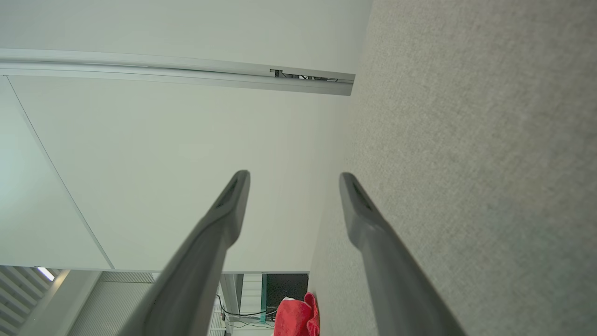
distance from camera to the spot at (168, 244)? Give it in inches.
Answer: 42.6
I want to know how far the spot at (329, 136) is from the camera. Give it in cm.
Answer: 76.4
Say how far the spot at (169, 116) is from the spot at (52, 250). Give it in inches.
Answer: 41.8
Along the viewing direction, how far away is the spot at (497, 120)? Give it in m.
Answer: 0.118
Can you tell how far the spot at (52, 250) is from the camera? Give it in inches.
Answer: 42.1
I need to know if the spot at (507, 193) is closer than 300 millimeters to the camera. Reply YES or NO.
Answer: YES.
